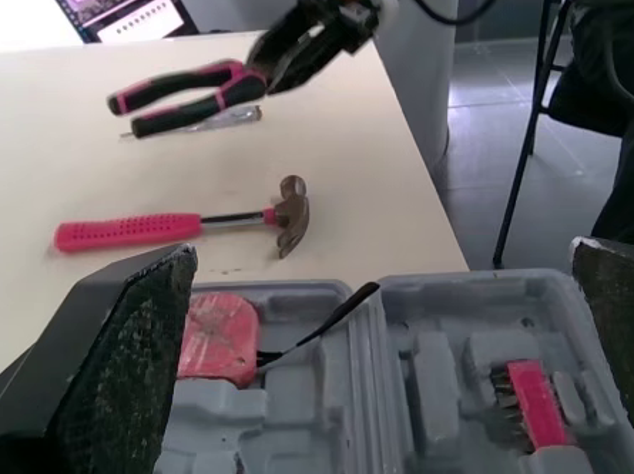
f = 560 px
- How far is point (251, 322) from where the picture was taken? In millimetres, please. Tell me briefly.
- The depth of point (251, 322) is 303 mm.
- Could you estimate how far point (321, 224) is from the camera? In millimetres, please. Tell me briefly.
- From the lens, point (321, 224) is about 383 mm away.
- For my depth test, please say which of point (90, 208) and point (140, 309) is the farther object. Tell me briefly.
- Of point (90, 208) and point (140, 309), the more remote from the camera is point (90, 208).
- Next, the distance between point (251, 322) and point (84, 312). In millimetres, please. Tell me briefly.
- Measured in 3D, the distance from point (251, 322) to point (84, 312) is 235 mm.
